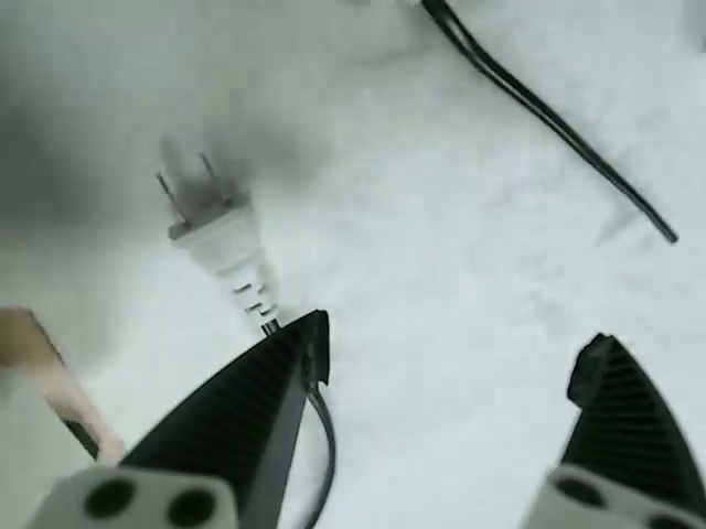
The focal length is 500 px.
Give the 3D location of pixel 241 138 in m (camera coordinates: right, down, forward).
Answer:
(-0.034, -0.035, 0.136)

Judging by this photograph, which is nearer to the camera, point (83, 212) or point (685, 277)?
point (83, 212)

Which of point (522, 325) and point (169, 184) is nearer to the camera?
point (169, 184)

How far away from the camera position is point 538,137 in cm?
16.2

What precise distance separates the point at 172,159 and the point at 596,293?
0.516ft

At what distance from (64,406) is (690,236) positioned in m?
0.228

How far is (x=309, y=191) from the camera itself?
14.6 centimetres

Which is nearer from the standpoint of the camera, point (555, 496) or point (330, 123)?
point (555, 496)

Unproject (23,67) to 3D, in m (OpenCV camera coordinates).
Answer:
(-0.080, -0.046, 0.116)

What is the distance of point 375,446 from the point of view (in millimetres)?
187

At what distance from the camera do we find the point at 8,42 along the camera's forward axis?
0.113 meters

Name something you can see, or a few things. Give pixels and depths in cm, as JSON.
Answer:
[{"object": "white two-prong plug", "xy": [217, 234], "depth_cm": 14.3}]

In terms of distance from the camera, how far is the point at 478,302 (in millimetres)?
178

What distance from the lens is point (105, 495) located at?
72mm

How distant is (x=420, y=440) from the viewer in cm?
19.2

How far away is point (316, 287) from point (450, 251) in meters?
0.047

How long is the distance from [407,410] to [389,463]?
24 mm

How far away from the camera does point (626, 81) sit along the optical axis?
6.47 inches
